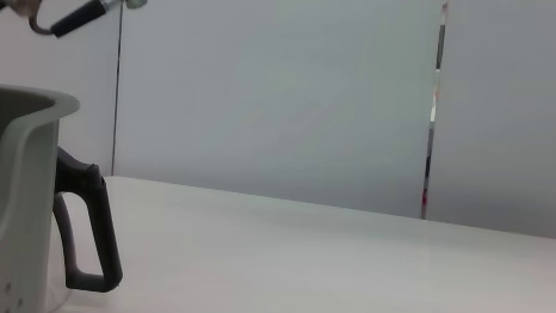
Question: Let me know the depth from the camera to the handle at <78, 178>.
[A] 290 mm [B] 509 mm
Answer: [B] 509 mm

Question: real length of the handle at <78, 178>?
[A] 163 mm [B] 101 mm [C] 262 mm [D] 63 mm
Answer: [B] 101 mm

